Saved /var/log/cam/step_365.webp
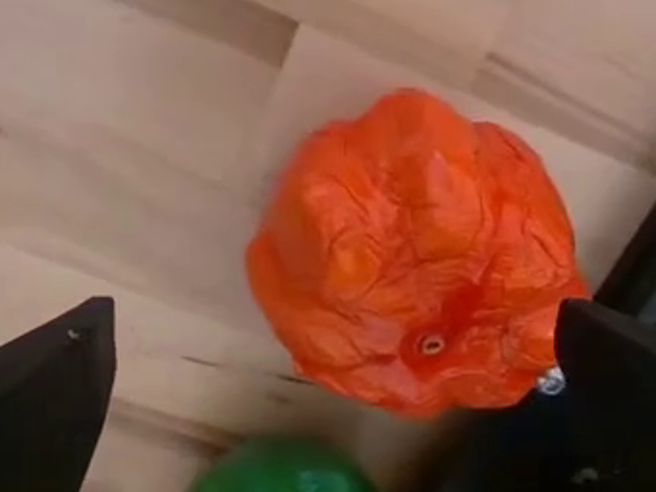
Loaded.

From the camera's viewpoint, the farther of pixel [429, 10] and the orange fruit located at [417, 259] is pixel [429, 10].
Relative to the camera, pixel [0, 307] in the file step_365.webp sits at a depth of 19 cm.
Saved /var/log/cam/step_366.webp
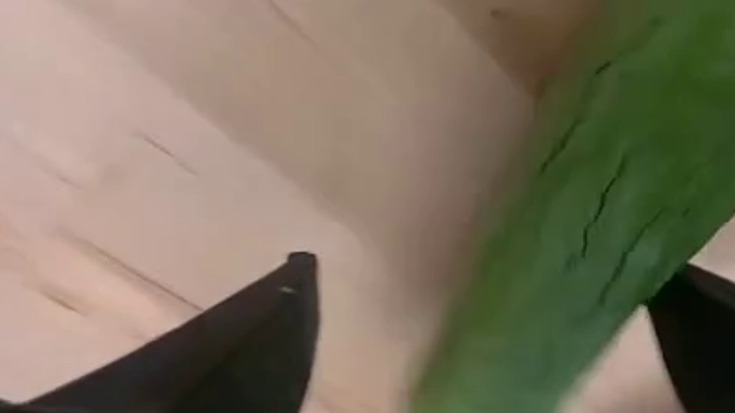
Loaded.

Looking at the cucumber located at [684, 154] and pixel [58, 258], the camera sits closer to the cucumber located at [684, 154].
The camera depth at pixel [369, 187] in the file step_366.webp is 12 cm.
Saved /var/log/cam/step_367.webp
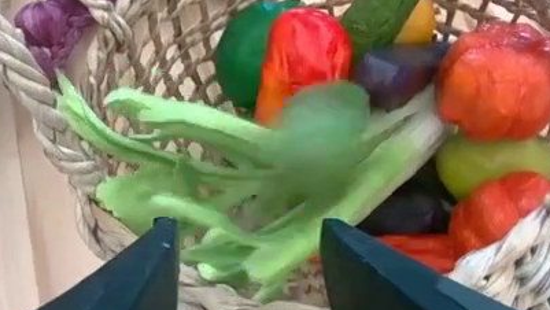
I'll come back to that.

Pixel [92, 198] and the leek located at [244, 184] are 7 cm apart.
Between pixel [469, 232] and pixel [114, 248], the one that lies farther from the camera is pixel [469, 232].
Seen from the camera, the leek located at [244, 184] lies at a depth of 19 cm.
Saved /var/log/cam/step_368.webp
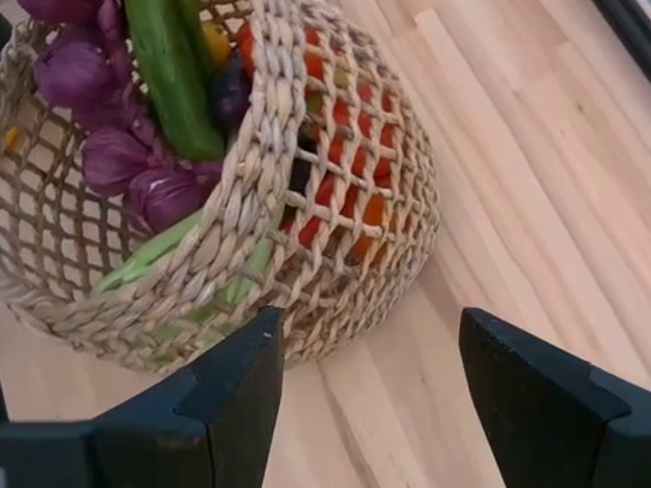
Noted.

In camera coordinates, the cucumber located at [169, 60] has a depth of 32 cm.
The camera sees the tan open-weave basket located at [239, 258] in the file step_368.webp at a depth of 23 cm.
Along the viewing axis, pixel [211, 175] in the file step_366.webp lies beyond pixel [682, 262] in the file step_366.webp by 3 cm.
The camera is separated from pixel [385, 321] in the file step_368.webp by 43 cm.
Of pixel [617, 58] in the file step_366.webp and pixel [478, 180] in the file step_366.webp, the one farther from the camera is pixel [478, 180] in the file step_366.webp.
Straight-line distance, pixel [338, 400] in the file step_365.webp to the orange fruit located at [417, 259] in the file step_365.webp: 9 cm.
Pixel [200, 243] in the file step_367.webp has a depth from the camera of 16 cm.
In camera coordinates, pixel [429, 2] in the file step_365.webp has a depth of 17 cm.
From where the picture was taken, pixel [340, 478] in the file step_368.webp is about 41 cm away.
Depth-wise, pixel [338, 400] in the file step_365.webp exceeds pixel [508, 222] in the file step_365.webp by 7 cm.
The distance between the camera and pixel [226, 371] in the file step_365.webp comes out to 21 cm.
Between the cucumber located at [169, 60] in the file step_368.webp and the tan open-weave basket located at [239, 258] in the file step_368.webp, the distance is 17 cm.
